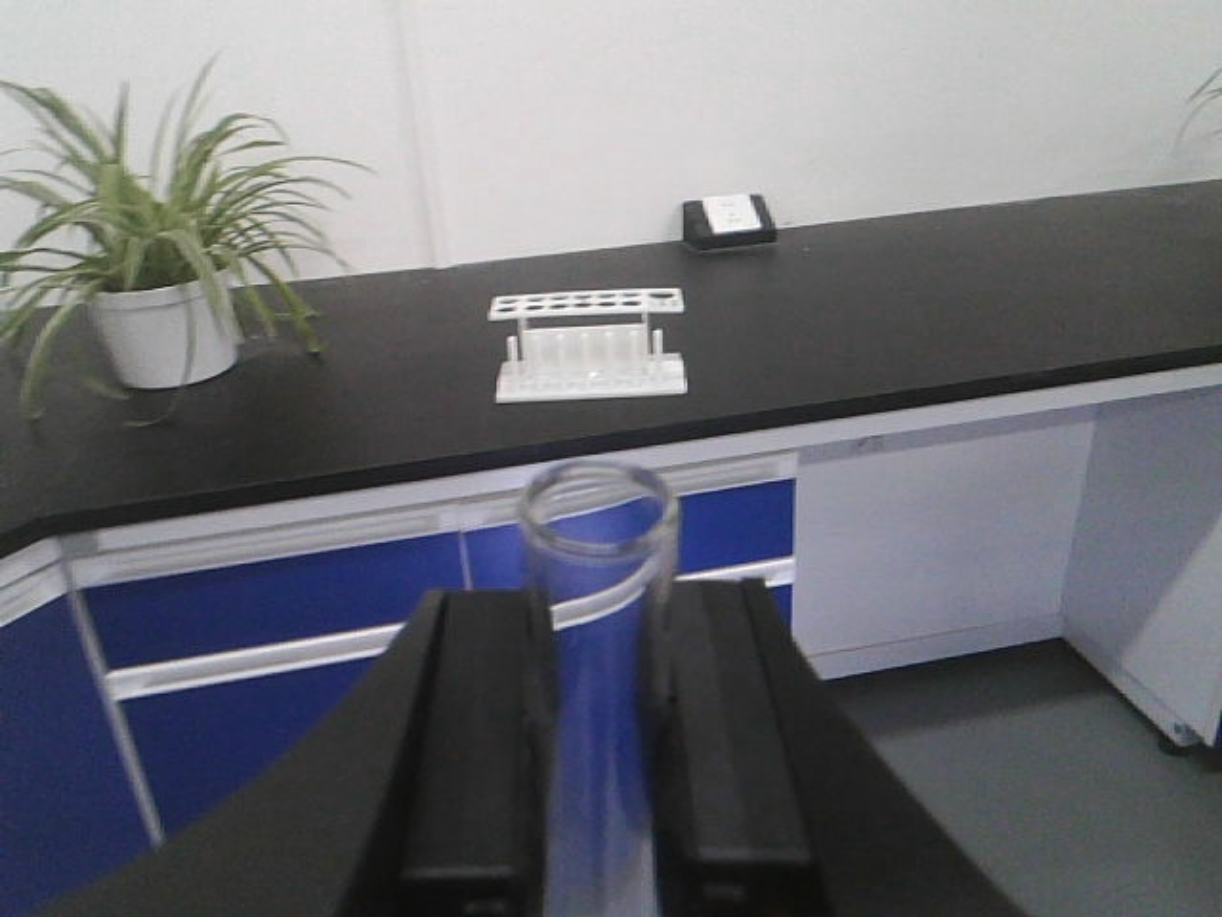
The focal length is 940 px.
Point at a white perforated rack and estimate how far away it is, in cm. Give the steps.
Position in the image: (569, 362)
Edges: (585, 290), (590, 397)
Span in pixels = √((590 − 585)² + (397 − 290)²) = 107 px
Real span ≈ 12.4 cm
Distance from the camera = focal length × real span / span in pixels = 940 × 12.4 / 107 = 108.9 cm
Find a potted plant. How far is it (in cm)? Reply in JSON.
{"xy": [146, 249], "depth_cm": 106.3}
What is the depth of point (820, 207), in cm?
168.2
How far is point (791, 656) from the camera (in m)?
0.10
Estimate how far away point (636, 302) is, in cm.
105.0
